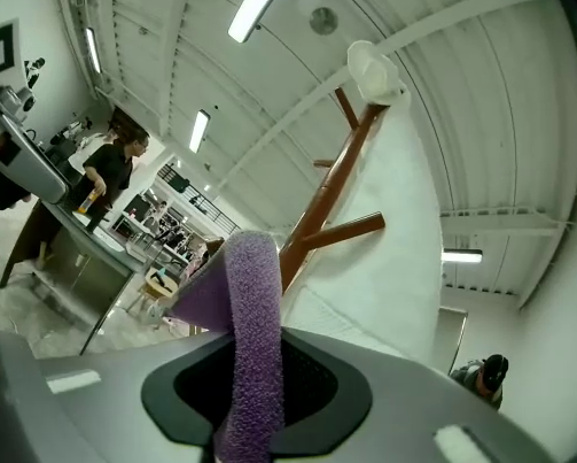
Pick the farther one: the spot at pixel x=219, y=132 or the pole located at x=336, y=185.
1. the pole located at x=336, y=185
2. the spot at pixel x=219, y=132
2. the spot at pixel x=219, y=132
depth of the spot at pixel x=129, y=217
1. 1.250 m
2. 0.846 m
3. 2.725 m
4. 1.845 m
3. 2.725 m
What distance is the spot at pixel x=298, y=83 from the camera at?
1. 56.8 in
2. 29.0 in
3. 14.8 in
1. 56.8 in
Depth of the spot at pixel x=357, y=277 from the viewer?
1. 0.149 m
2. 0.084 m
1. 0.149 m
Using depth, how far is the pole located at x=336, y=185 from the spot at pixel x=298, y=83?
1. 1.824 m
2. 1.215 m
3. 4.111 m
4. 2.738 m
1. 1.824 m
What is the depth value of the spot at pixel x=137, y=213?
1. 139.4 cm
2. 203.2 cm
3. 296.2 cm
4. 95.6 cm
3. 296.2 cm
